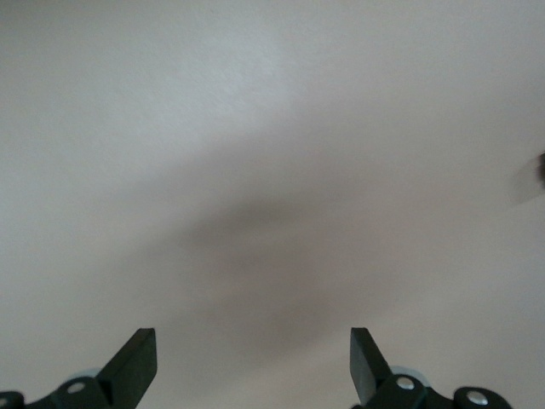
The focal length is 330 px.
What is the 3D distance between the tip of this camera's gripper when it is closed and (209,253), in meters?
0.249

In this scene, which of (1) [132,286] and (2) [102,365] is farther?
(2) [102,365]

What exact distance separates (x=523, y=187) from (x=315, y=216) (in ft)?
0.919

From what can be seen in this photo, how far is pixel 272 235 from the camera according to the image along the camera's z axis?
40.6 cm

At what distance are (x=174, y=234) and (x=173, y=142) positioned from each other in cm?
10.8

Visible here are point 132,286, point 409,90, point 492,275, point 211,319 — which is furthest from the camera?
point 492,275

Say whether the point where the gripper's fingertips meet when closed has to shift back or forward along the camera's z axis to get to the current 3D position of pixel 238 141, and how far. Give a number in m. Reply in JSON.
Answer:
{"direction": "forward", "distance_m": 0.205}

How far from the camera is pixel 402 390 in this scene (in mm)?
100

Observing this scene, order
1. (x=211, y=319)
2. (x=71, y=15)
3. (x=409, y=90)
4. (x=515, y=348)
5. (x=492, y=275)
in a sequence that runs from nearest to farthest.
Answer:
(x=71, y=15), (x=409, y=90), (x=211, y=319), (x=492, y=275), (x=515, y=348)

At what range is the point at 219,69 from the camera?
0.346 meters

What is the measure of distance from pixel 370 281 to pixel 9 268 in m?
0.441

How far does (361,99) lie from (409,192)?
5.19 inches

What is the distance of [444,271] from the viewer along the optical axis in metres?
0.452

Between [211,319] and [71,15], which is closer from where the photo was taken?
[71,15]

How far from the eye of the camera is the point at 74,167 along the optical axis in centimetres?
35.6

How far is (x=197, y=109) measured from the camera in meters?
0.355

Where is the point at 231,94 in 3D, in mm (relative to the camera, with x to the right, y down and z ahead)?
(-47, -123, 354)

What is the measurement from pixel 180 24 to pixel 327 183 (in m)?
0.232

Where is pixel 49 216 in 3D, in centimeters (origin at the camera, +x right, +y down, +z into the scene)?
(-25.3, 1.0, 36.8)

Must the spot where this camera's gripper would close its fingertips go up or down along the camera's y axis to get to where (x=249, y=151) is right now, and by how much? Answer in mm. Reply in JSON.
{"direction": "up", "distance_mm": 127}

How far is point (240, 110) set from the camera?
1.183 feet

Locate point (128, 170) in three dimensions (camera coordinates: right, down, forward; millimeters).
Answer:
(-163, -41, 364)

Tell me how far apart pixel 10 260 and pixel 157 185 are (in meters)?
0.191

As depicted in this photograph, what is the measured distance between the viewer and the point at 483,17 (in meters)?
0.363

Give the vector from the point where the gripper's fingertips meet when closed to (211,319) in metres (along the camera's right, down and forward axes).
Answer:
(-0.072, 0.082, 0.265)

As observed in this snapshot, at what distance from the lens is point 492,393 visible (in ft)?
0.312

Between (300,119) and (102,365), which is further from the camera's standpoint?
(102,365)
